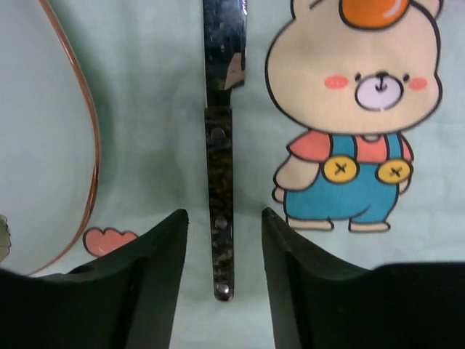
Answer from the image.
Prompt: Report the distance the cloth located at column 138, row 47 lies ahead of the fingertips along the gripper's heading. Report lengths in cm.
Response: Approximately 3.8 cm.

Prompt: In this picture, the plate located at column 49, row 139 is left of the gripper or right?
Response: Left.

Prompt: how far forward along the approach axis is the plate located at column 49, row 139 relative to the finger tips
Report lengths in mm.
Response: Approximately 23 mm.

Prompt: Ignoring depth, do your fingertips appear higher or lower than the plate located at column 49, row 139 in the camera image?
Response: Lower.

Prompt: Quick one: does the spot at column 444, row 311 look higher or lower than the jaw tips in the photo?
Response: Lower.

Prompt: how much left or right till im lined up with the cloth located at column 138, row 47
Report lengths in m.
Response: 0.035 m left.

